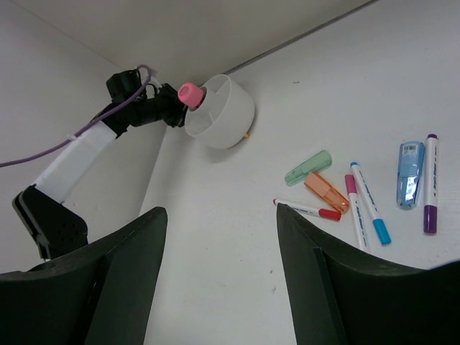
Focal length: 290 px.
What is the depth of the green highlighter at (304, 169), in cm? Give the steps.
Physical span: about 8.5 cm
Endpoints: (285, 180), (330, 156)
Span in pixels = sqrt((330 - 285)^2 + (180 - 156)^2) = 51 px
Depth = focal length * physical span / span in pixels = 290 * 8.5 / 51 = 48.3 cm
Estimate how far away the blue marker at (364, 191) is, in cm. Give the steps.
Physical span: about 12.3 cm
Endpoints: (352, 162), (387, 243)
Span in pixels = sqrt((387 - 352)^2 + (243 - 162)^2) = 88 px
Depth = focal length * physical span / span in pixels = 290 * 12.3 / 88 = 40.5 cm
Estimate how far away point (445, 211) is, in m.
0.32
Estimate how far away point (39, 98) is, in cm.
75.5
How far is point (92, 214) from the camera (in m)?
0.81
